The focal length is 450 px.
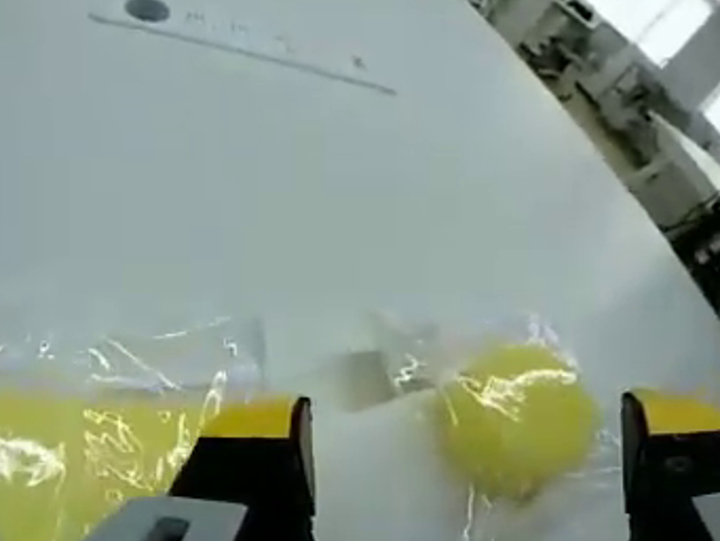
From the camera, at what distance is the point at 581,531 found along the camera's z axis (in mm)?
203

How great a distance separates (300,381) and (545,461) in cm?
11.7

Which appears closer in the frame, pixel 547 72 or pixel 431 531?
pixel 431 531

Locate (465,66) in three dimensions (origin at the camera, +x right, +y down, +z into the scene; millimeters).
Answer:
(141, -285, 567)

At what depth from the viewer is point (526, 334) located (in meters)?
0.287

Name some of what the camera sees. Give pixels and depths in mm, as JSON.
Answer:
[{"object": "thin pale strip", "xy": [281, 60], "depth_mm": 340}, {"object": "broad white desk", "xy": [311, 170], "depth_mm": 283}]

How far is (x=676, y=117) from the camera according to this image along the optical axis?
347.7 cm

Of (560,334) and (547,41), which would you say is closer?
(560,334)

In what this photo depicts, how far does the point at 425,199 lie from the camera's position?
0.326m

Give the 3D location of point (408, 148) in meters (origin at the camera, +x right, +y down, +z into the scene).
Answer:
(0.039, -0.099, 0.356)

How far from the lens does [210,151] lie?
24.9 cm

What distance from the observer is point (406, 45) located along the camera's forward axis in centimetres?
50.1

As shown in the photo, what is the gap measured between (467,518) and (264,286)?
0.483ft

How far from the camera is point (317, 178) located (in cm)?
28.1

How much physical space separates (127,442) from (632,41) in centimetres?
536.2

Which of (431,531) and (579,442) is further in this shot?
(579,442)

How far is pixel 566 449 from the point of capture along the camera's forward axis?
7.57 inches

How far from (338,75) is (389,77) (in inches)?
2.77
